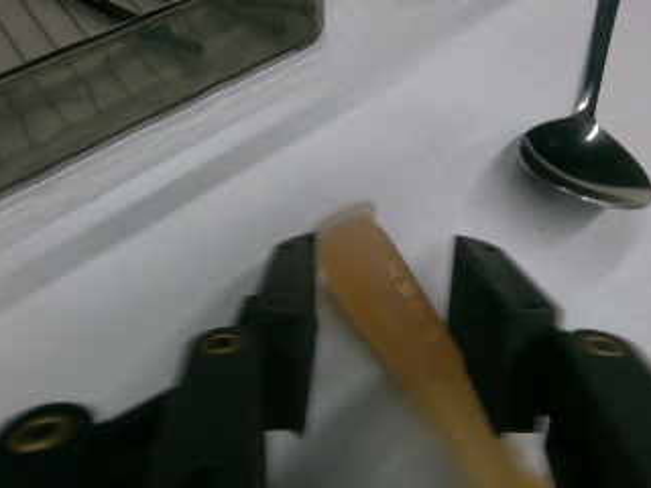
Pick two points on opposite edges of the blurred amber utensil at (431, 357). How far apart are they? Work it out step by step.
True span ≈ 1.4 cm
Edge pixels: (395, 380), (454, 343)
Span in the image = √((454 - 395)² + (380 - 343)²) = 70 px
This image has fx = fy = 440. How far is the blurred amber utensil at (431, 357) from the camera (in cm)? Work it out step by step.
Depth = focal length · true span / span in the image = 440 · 1.4 / 70 = 8.8 cm
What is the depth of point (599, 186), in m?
0.113
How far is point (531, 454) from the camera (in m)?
0.082
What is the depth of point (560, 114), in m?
0.144
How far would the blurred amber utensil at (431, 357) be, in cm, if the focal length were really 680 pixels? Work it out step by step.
Depth = focal length · true span / span in the image = 680 · 1.4 / 70 = 13.6 cm
